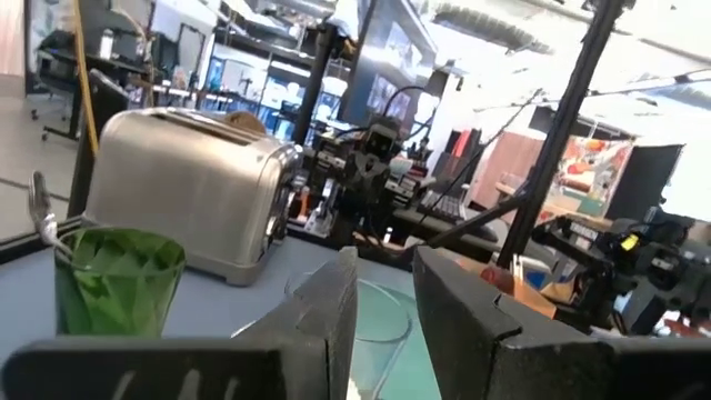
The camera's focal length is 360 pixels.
To tow the glossy green cup at pixel <117, 281> toward the nearer side edge of the picture, do you pull it right? -> no
After a quarter turn clockwise of the image, which of the glossy green cup at pixel <117, 281> or the spoon at pixel <42, 217> lies closer to the left edge? -> the glossy green cup
If the photo is revealed on screen with an upward wipe, which of the glossy green cup at pixel <117, 281> or the spoon at pixel <42, 217> shows up first? -> the glossy green cup
